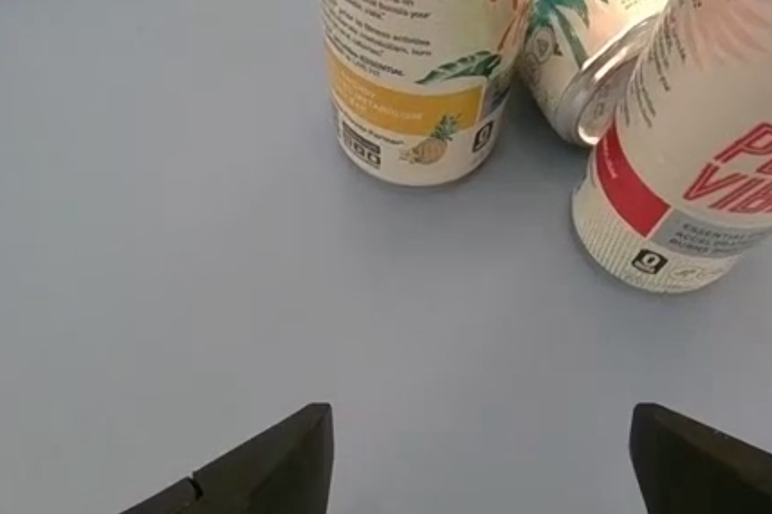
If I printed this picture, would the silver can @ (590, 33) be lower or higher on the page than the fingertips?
higher
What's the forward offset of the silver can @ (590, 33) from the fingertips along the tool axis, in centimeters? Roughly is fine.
9 centimeters
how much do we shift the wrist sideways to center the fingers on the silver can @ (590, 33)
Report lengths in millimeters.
right 36 millimeters
